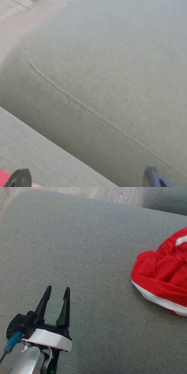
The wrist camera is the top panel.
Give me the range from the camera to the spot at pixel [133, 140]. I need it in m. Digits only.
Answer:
0.396
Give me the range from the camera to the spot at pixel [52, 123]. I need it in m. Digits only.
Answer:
0.414
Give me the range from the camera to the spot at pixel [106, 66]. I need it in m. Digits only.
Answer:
0.454
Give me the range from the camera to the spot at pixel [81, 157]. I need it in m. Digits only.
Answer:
0.407
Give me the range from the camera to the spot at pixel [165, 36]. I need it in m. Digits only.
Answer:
0.566
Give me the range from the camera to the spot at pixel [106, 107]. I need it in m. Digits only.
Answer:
0.411
